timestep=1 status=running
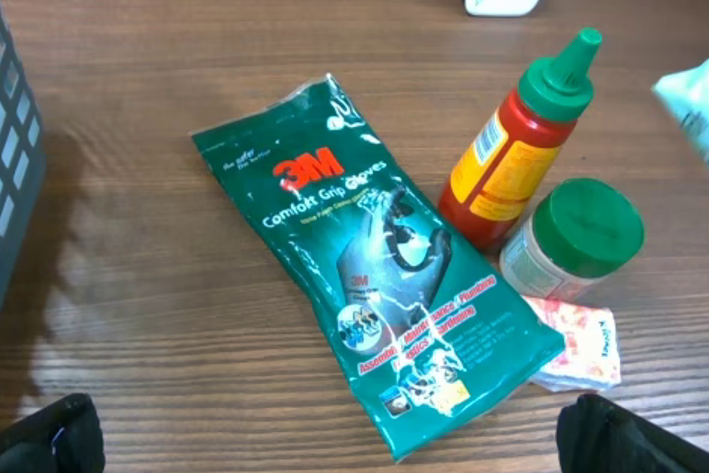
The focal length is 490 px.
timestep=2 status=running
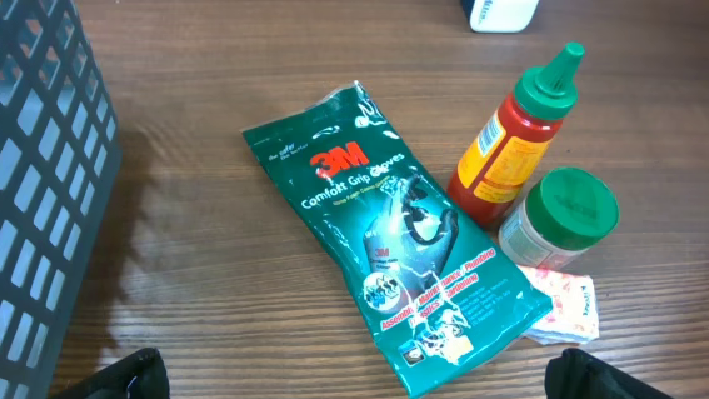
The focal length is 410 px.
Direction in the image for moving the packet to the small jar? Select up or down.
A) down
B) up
B)
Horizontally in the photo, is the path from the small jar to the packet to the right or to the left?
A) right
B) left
B)
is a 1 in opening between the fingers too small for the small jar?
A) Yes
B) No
A)
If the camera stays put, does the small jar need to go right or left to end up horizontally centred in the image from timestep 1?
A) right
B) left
B)
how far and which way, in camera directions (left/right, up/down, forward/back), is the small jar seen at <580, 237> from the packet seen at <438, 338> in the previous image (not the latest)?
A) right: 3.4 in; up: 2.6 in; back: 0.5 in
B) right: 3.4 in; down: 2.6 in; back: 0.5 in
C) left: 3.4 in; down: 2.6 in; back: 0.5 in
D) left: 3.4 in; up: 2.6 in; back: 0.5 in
A)
